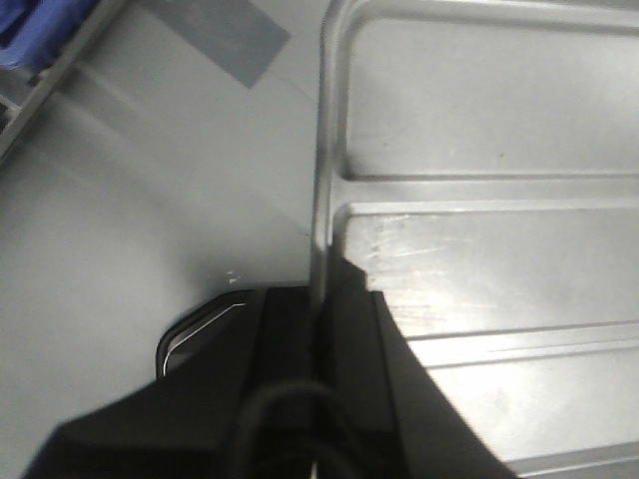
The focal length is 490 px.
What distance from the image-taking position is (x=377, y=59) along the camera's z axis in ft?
0.486

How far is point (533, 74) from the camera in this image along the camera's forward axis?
161mm

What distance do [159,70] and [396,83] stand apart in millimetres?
870

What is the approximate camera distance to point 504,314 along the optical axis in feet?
0.586

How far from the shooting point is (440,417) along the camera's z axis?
0.073 meters

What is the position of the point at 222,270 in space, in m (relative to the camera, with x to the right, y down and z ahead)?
(-0.174, 0.108, 1.006)

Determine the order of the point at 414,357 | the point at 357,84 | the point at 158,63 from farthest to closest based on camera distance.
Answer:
the point at 158,63
the point at 357,84
the point at 414,357

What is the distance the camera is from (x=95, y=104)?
948mm

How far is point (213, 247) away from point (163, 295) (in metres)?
0.143

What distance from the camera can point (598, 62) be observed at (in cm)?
16.5

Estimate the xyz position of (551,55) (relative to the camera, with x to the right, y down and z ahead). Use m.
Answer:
(0.080, -0.053, 0.161)

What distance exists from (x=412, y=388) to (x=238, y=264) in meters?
0.947

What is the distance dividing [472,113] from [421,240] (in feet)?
0.146

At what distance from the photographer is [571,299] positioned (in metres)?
0.184

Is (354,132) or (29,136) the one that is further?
(29,136)

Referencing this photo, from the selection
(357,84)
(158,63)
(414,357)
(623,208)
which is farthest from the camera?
(158,63)

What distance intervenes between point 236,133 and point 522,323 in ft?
2.783

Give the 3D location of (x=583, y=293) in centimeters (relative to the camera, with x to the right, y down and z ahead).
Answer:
(10.3, 2.8, 18.4)

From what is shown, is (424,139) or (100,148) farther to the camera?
(100,148)

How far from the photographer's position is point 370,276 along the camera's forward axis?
6.51 inches

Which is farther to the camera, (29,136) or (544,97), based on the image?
(29,136)

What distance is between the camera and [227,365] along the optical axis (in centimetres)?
8.4

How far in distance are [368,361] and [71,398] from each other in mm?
1110
